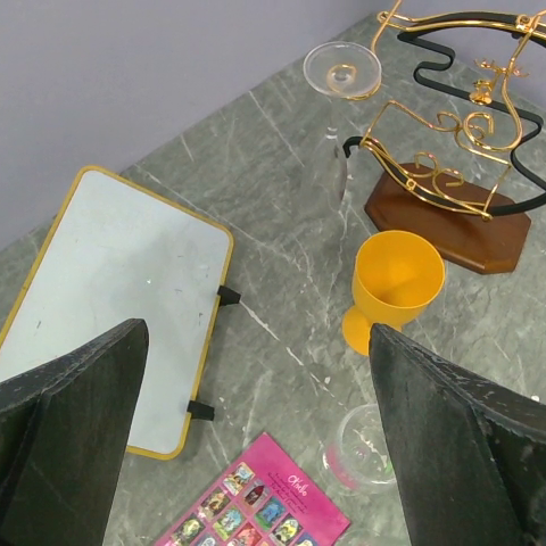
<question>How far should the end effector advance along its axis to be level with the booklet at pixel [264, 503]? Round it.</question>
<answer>Approx. 4 cm.</answer>
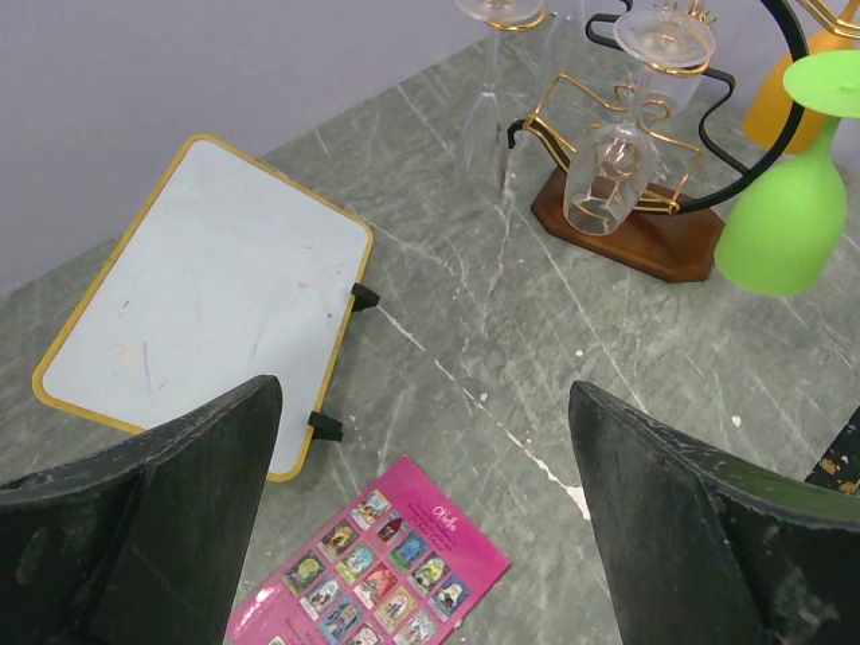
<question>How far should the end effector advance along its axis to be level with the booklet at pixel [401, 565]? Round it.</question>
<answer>Approx. 5 cm.</answer>
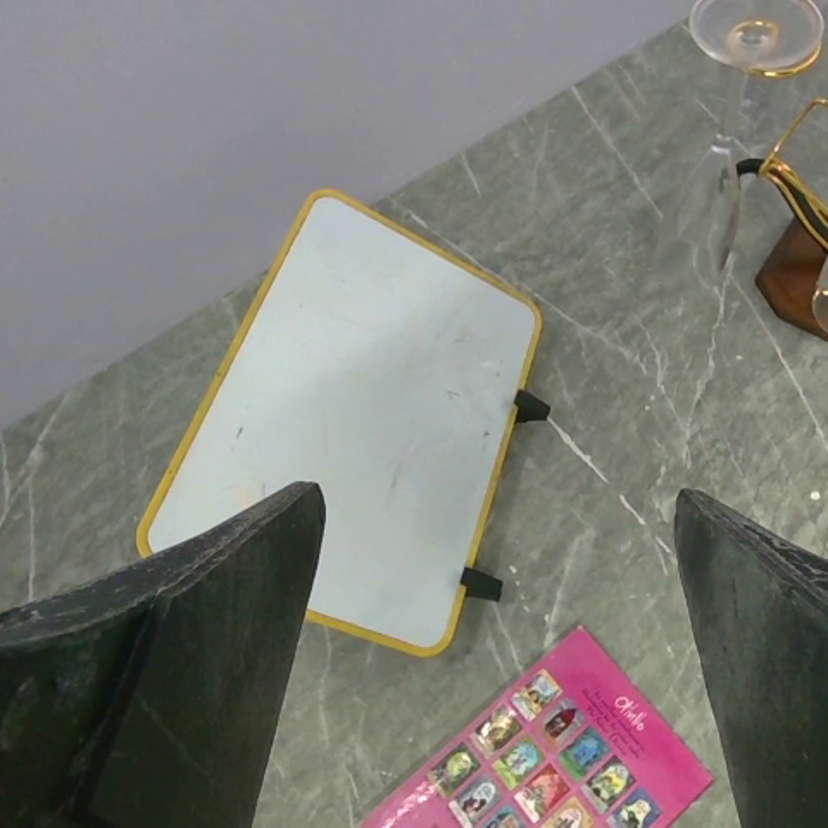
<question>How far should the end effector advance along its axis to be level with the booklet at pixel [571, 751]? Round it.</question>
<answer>Approx. 4 cm.</answer>
